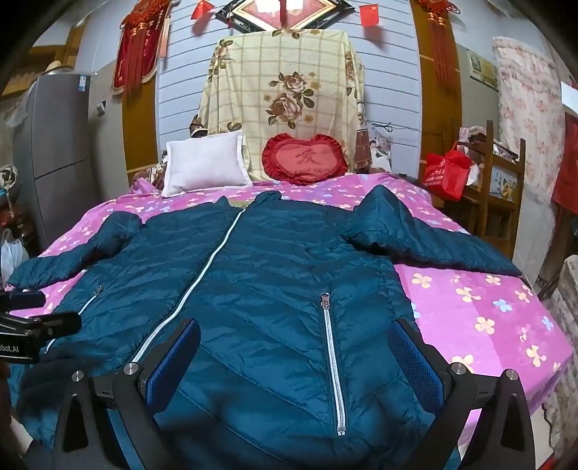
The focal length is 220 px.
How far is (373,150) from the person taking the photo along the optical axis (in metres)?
1.18

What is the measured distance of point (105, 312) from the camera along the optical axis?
21.1cm

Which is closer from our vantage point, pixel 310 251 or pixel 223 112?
pixel 310 251

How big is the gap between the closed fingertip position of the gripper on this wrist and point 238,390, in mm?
83

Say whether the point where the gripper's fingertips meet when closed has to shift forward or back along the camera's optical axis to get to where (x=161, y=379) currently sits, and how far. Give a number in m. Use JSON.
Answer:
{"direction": "back", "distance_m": 0.065}

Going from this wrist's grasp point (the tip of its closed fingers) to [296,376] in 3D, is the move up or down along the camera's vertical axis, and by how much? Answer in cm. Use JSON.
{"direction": "down", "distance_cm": 6.4}

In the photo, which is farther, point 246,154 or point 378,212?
point 246,154

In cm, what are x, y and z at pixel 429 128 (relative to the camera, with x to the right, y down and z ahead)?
(89.3, -83.1, 105.5)

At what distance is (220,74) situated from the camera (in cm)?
88.4

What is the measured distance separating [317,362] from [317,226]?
1.036 ft

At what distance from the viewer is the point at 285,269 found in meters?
0.31

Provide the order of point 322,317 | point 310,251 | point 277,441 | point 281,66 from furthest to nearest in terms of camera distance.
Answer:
point 281,66, point 310,251, point 322,317, point 277,441

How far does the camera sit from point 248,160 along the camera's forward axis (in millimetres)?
1081

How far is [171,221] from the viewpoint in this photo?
496 millimetres

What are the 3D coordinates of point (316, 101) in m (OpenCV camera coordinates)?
(0.140, -0.853, 1.003)

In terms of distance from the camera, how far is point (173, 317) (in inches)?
8.97

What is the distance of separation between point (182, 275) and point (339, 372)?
251mm

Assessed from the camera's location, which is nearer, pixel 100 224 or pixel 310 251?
pixel 310 251

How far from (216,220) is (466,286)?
537 mm

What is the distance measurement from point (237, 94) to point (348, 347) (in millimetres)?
1294

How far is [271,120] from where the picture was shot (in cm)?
107.4

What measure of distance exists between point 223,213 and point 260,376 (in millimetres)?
439

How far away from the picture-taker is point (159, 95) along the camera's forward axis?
1030mm

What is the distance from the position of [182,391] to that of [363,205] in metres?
0.41

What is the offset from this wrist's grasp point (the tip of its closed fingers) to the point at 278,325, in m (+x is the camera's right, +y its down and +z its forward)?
(-0.014, 0.034, 0.092)

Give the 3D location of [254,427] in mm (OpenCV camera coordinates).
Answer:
(-26, 120, 123)

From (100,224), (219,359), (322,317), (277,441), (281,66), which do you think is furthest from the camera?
(281,66)
